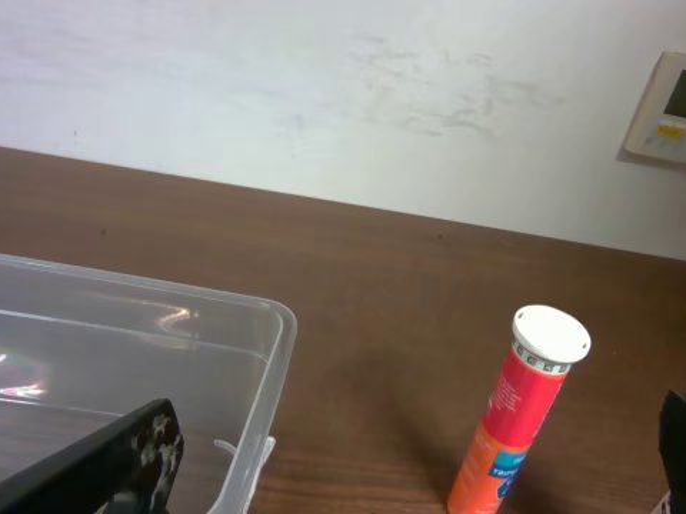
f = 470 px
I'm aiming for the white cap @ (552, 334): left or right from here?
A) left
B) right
B
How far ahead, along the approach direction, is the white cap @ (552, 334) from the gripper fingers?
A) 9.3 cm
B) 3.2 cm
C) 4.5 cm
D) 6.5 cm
A
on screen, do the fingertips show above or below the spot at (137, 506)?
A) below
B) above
B
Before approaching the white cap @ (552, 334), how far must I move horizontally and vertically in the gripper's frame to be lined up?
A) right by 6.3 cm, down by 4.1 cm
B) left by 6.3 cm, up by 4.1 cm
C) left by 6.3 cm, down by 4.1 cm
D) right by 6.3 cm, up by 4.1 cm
A
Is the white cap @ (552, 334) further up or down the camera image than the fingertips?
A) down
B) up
B
